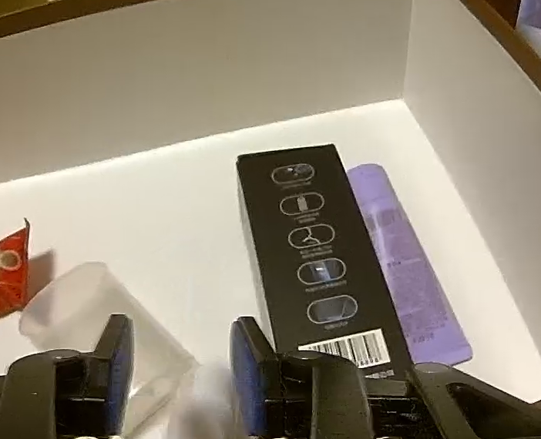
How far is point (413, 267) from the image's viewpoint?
273 millimetres

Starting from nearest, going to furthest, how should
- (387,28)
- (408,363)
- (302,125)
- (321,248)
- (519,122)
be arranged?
1. (408,363)
2. (321,248)
3. (519,122)
4. (387,28)
5. (302,125)

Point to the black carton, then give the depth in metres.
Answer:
(310, 253), 0.207 metres

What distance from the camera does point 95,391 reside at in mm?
94

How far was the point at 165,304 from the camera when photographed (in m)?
0.28

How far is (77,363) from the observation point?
9.8 cm

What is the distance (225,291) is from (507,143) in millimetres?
156

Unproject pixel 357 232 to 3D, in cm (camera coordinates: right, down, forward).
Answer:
(3.2, 0.5, 21.2)

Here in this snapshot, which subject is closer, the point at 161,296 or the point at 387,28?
the point at 161,296

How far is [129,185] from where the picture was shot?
0.34 metres

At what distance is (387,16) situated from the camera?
1.034 ft

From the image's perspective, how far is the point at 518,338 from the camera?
26.3 cm

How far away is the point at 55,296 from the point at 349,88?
21.4 centimetres

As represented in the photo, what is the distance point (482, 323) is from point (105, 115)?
0.23m

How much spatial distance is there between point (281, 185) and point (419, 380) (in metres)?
0.14

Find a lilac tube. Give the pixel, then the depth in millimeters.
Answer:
(406, 260), 274 millimeters

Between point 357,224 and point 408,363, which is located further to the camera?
point 357,224

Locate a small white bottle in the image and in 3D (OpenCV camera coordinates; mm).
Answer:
(199, 410), at (-30, 87, 250)

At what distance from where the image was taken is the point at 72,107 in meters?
0.31

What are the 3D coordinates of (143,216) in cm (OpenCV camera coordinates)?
(-7.1, -0.2, 32.1)
